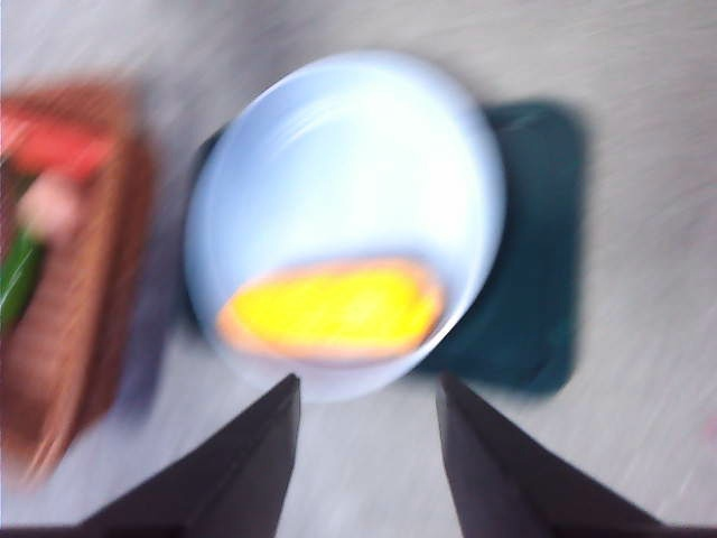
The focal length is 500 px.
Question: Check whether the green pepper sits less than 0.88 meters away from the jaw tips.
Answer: yes

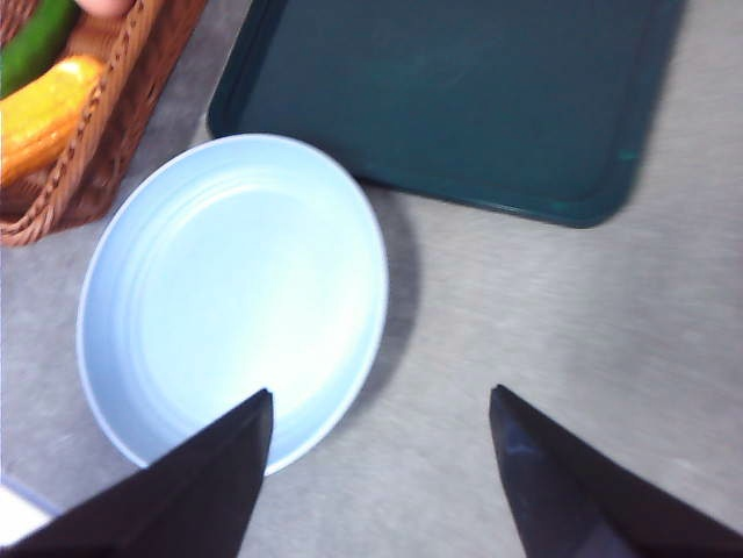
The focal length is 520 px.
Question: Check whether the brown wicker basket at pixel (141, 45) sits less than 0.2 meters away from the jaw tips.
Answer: no

